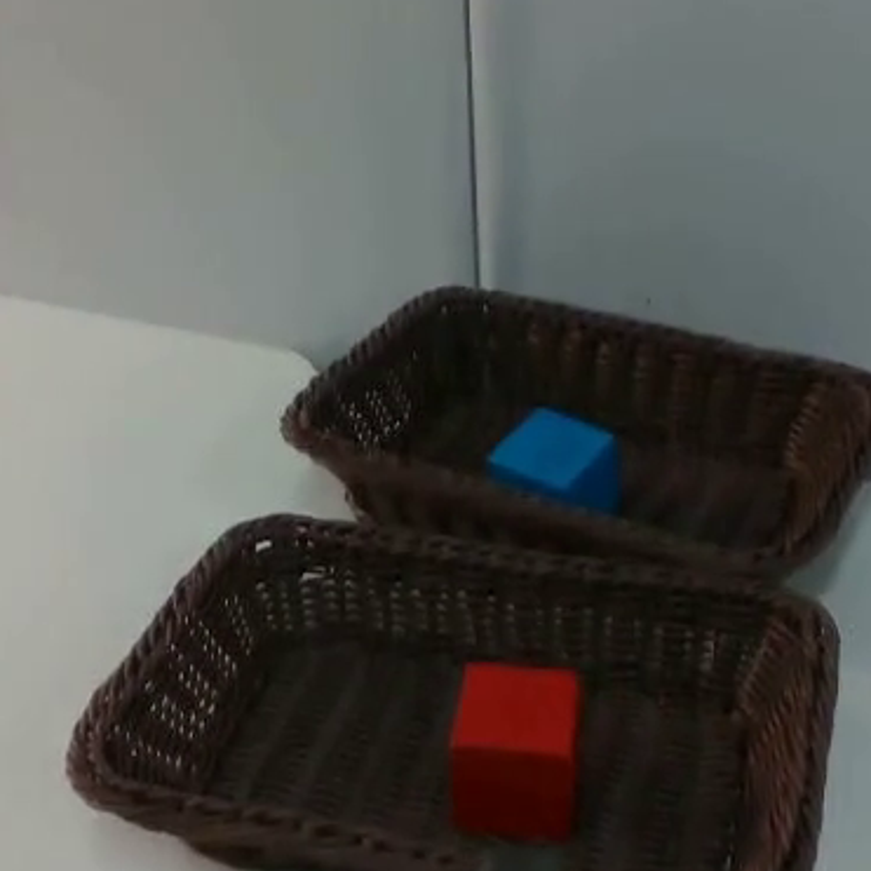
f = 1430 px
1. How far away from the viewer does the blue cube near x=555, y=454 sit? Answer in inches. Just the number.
28.3
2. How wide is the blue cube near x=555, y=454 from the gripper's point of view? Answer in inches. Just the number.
2.4
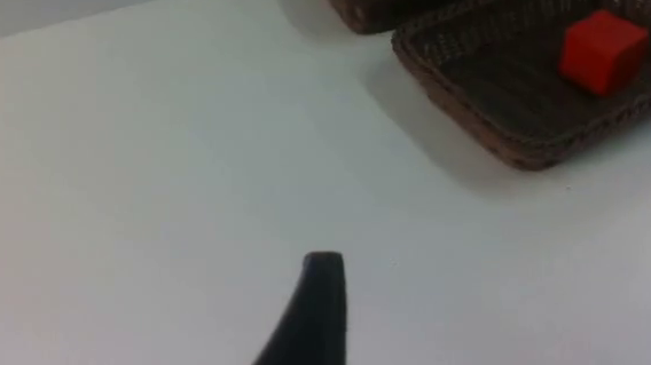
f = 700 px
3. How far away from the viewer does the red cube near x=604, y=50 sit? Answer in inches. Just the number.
23.5
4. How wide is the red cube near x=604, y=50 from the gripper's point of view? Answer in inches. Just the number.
2.8
